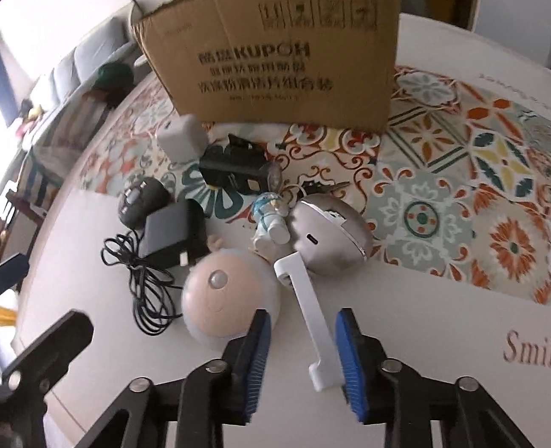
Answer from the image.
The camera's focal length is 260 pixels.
Q: What's the depth to pixel 255,235 (centimeters)?
A: Approx. 18.0 cm.
Q: What is the true 3D distance from pixel 224,413 to pixel 388,184 (centimeters)?
A: Approx. 20.2 cm.
Q: Which one is closer up, pixel 224,413 or pixel 388,184?
A: Pixel 224,413.
Q: How far away does pixel 340,426 sit from the point where this was shot (centimeters)?
A: Approx. 13.0 cm.
Q: Estimate the real-world distance between pixel 340,426 and pixel 257,322. Report lengths in centimeters.
A: Approx. 10.4 cm.
Q: I need to know: is pixel 503,316 nearer the camera than pixel 257,322 is?
A: Nope.
Q: Depth to pixel 478,120, please. Report lengths in centimeters.
A: Approx. 21.9 cm.
Q: distance pixel 478,120 and pixel 255,235
Report lengths in centimeters.
A: Approx. 28.1 cm.
